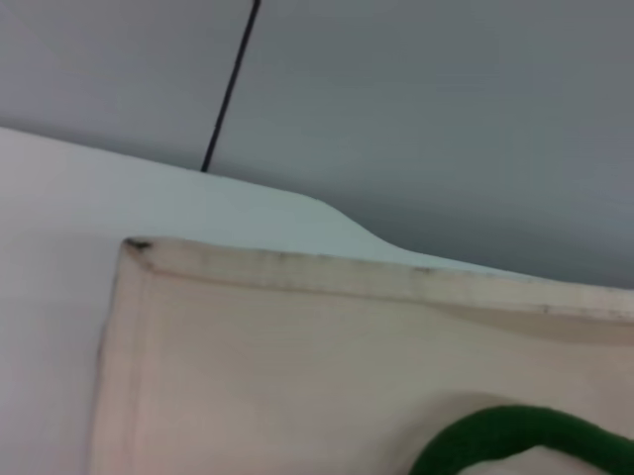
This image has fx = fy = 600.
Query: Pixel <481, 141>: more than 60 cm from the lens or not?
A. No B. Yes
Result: A.
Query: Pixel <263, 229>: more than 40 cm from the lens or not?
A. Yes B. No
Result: B.
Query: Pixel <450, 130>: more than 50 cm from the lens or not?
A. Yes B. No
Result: B.
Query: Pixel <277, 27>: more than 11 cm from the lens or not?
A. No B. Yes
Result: B.
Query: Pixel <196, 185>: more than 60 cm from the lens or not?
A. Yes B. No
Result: B.
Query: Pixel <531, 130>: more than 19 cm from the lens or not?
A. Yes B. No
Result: A.
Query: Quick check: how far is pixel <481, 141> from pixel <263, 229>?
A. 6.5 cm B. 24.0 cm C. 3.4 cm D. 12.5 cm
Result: D.
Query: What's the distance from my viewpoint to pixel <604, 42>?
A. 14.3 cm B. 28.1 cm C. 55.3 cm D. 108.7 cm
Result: B.
